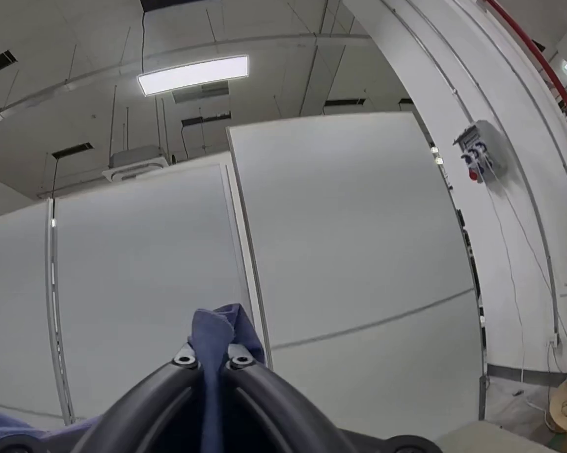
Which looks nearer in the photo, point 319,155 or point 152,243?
point 152,243

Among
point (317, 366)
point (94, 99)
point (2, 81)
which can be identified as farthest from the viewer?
point (94, 99)

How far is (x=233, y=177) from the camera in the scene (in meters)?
1.391

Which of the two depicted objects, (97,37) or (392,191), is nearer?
(392,191)

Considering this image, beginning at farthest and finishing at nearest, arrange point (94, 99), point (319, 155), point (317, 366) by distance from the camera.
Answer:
point (94, 99) → point (319, 155) → point (317, 366)

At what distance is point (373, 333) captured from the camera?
128.0cm

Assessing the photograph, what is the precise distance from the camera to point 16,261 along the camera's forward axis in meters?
1.024

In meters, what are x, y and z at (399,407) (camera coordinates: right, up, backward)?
(0.660, -0.907, -1.200)

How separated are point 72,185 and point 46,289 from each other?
7.531m

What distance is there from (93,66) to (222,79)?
2881 mm

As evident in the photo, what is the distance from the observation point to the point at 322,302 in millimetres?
1278

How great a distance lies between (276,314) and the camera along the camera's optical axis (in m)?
1.226

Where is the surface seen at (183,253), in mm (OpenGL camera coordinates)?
(-461, -128, -1238)

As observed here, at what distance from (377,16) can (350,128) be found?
1888mm

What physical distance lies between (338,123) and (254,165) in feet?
1.937

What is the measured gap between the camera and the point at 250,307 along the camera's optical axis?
4.000 ft

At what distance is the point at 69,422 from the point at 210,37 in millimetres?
5420

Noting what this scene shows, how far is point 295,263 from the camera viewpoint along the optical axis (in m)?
1.310

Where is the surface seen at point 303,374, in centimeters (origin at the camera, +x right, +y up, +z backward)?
(12.0, -66.3, -116.6)

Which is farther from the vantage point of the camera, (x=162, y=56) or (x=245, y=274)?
(x=162, y=56)

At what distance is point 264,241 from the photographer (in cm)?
131.7

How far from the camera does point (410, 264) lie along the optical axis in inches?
56.27

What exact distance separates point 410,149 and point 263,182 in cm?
92.3
